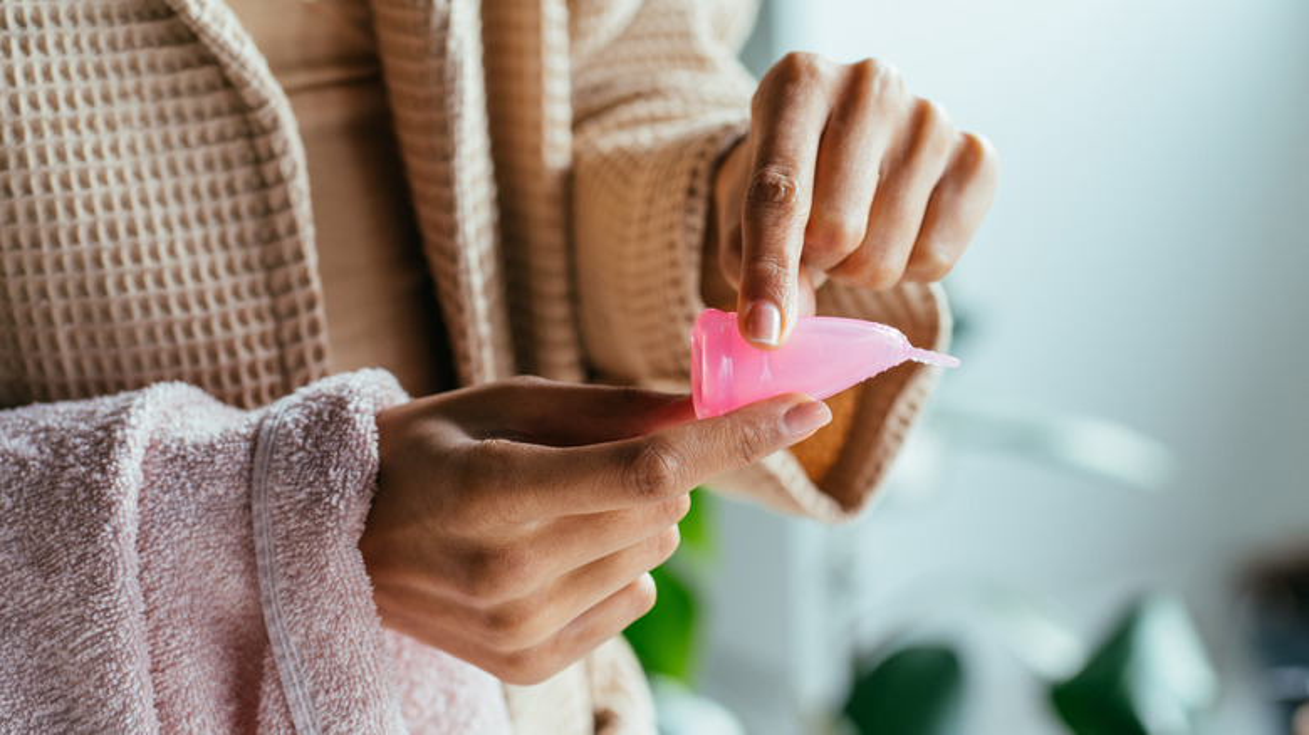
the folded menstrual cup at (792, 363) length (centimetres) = 6.8
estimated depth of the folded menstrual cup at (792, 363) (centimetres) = 37.1
